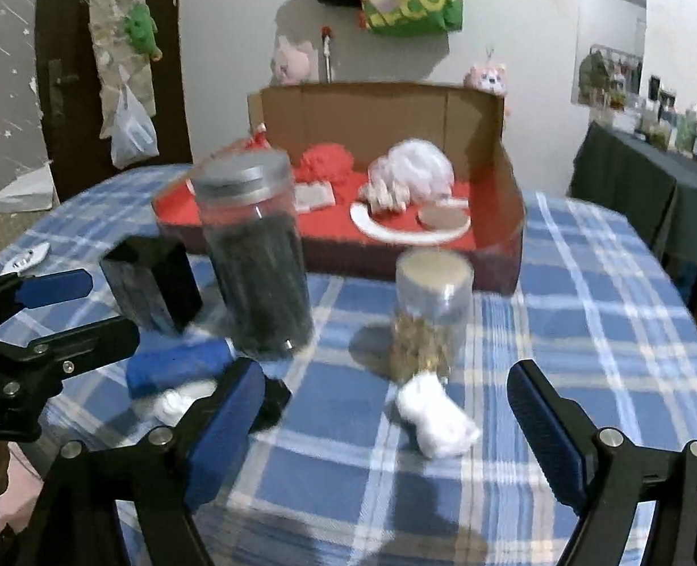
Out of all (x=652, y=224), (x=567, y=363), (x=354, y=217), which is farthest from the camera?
(x=652, y=224)

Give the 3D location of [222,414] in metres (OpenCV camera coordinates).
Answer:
(-0.034, 0.035, 0.085)

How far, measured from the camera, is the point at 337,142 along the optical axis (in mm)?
493

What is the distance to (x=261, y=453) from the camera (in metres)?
0.175

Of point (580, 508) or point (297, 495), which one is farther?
point (297, 495)

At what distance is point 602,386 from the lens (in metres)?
0.182

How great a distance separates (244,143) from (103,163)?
3.669ft

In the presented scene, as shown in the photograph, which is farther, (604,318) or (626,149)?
(626,149)

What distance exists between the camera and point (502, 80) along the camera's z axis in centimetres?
99.5

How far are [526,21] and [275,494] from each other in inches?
56.37

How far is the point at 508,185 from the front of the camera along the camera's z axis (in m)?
0.302

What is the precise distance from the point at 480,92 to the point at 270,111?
0.313 meters

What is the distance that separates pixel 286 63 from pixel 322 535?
144.4 cm

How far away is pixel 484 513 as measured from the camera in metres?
0.136

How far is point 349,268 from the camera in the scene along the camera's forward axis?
295 millimetres

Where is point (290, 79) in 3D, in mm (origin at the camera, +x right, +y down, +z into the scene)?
(-244, -788, 1192)

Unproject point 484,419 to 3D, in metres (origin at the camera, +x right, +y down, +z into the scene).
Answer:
(0.077, 0.080, 0.182)

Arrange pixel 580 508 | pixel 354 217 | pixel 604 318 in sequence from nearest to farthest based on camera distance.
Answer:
1. pixel 580 508
2. pixel 604 318
3. pixel 354 217

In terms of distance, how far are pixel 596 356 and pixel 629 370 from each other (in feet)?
0.098

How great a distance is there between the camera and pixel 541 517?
126mm

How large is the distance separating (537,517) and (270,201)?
21.3 centimetres

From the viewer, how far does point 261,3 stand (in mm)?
1105

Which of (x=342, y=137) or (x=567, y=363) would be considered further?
(x=342, y=137)
